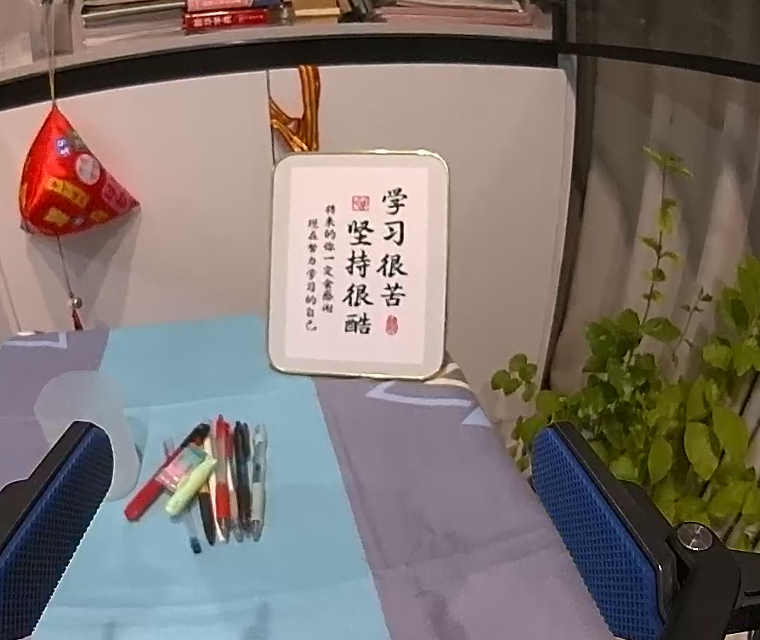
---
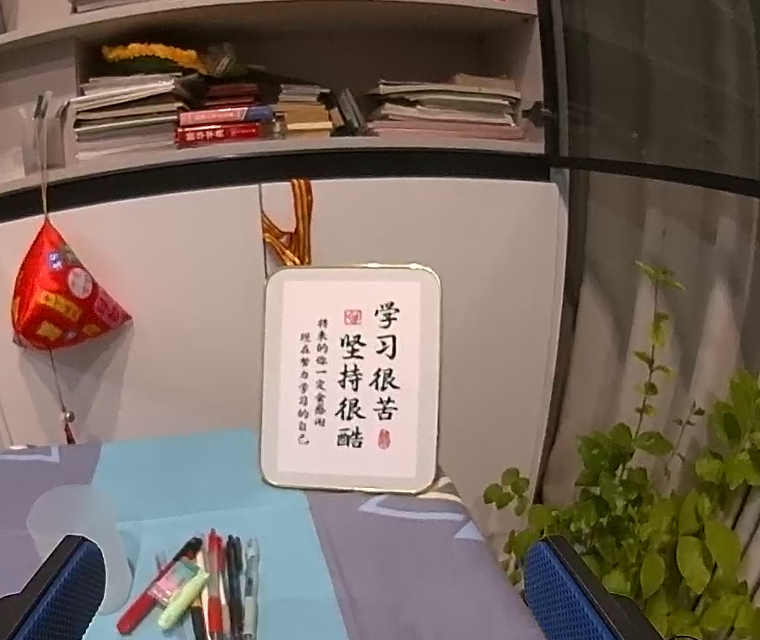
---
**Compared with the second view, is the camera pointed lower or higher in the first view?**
lower

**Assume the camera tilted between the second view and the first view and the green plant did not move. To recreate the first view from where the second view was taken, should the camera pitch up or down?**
down

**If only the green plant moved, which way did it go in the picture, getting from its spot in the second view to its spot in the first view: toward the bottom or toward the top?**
toward the top

